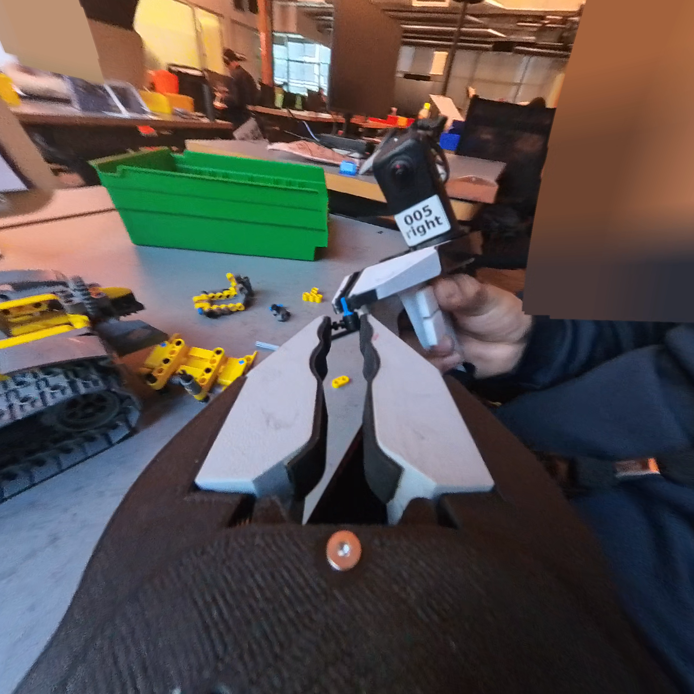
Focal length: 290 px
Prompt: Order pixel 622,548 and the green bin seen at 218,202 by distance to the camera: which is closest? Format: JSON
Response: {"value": "pixel 622,548"}

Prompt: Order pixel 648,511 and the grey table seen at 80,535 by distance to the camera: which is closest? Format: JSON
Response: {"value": "pixel 648,511"}

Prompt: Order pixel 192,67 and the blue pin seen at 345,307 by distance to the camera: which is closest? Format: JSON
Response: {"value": "blue pin seen at 345,307"}

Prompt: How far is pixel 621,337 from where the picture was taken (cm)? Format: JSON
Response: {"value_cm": 24.4}

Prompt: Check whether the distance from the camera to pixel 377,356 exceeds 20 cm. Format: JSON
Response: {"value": false}

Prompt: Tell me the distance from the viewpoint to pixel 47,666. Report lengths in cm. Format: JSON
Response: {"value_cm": 4.1}

